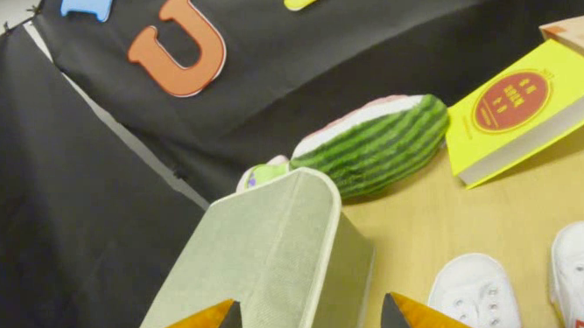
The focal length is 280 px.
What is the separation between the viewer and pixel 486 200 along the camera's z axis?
0.31 m

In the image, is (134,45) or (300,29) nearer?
(300,29)

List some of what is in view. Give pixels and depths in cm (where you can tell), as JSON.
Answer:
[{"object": "yellow book", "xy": [524, 108], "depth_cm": 27.2}, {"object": "nearer-in shoe", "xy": [477, 297]}, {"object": "watermelon-patterned plush", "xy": [383, 142], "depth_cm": 39.2}, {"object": "pale green fabric storage box", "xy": [265, 282]}]

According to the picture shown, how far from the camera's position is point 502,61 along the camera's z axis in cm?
46.9

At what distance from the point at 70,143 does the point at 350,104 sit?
3.056 ft

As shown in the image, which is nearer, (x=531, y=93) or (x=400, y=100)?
(x=531, y=93)

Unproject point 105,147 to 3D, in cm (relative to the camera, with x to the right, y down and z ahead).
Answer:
(-67.4, -8.6, 85.5)

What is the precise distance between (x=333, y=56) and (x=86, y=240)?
940 millimetres

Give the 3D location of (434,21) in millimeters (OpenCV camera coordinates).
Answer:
(298, -366, 476)

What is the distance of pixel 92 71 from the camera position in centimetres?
82.5

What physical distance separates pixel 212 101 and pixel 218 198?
0.47 m

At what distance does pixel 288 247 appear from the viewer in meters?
0.24

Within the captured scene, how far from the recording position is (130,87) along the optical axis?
0.84 m

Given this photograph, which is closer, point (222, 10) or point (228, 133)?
point (222, 10)

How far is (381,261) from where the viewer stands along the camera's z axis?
0.34 metres

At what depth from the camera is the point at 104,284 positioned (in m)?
0.67

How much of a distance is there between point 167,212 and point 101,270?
35.0 centimetres

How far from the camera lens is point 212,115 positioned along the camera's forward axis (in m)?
0.82
